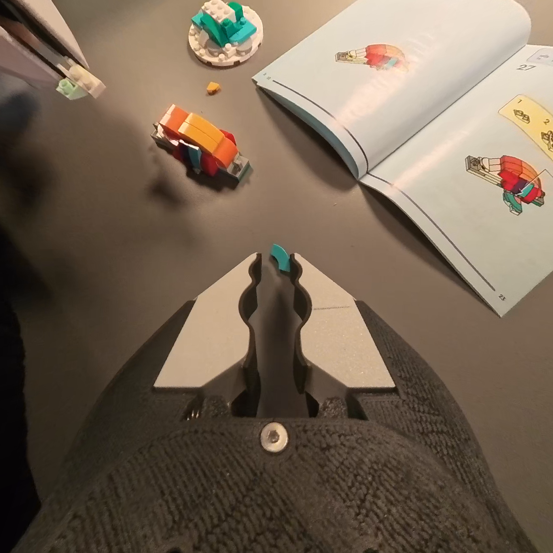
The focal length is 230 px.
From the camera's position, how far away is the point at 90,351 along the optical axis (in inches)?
6.14

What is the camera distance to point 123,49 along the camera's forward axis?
0.681 feet

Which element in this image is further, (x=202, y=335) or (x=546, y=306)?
(x=546, y=306)

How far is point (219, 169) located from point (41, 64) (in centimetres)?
9.6

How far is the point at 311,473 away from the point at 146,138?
23.4 centimetres

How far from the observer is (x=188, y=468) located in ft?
0.150

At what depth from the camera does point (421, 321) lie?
0.476ft

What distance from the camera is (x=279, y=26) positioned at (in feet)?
0.656

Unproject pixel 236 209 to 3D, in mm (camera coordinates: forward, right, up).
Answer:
(169, -29, 49)

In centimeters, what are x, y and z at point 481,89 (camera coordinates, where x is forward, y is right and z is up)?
(16.8, 14.8, 13.6)

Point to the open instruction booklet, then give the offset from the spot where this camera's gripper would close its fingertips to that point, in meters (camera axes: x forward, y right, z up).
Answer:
(419, 119), offset (0.011, 0.101, 0.097)

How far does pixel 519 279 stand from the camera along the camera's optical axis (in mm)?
144

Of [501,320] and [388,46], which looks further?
[388,46]

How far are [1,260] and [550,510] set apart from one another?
37.8cm

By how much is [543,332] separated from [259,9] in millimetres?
328

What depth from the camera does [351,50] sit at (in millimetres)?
176

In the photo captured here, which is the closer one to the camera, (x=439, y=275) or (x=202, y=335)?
(x=202, y=335)

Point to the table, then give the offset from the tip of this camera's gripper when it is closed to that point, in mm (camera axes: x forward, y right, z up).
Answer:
[119,269], offset (13, -112, -8)

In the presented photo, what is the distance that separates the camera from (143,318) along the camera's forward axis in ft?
0.518
